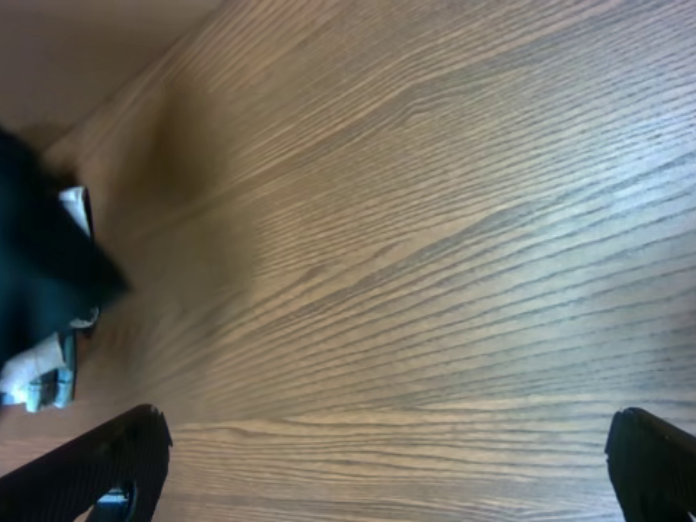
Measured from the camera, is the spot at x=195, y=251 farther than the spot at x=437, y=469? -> yes
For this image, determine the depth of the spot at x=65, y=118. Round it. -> 58 cm
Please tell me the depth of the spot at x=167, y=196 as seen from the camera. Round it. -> 50 cm
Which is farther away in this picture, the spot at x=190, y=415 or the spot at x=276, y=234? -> the spot at x=190, y=415
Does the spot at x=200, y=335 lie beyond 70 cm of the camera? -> no
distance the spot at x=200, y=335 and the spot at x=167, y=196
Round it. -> 15 cm
